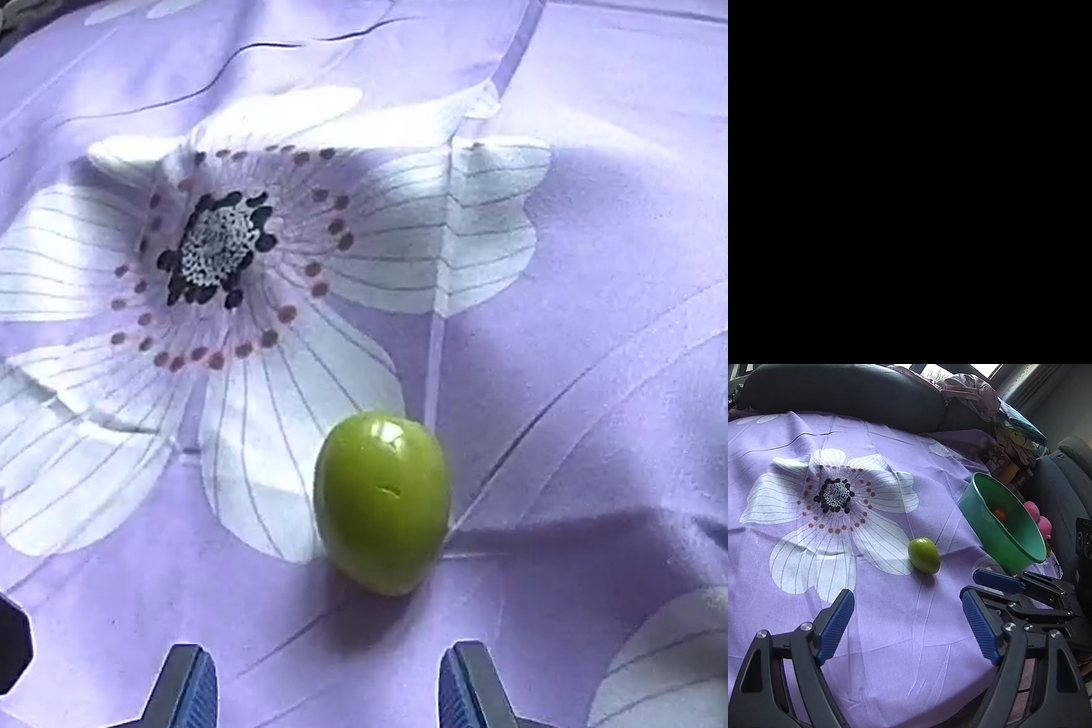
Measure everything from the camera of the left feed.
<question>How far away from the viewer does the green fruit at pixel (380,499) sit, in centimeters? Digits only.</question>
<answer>16.8</answer>
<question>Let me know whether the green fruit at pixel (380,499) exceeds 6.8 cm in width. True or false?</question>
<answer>false</answer>
